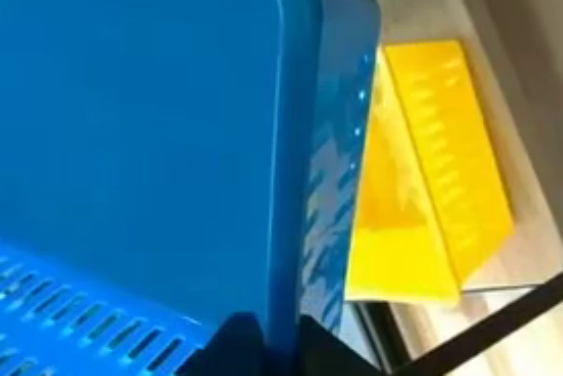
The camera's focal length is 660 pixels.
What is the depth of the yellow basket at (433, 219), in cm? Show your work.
Real span ≈ 11.1 cm
Edges: (422, 299), (458, 44)
Apparent span = √((458 - 422)² + (299 - 44)²) = 258 px
Depth = focal length · real span / apparent span = 660 · 11.1 / 258 = 28.4 cm
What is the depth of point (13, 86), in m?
0.186
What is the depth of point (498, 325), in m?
0.259
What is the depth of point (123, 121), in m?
0.171
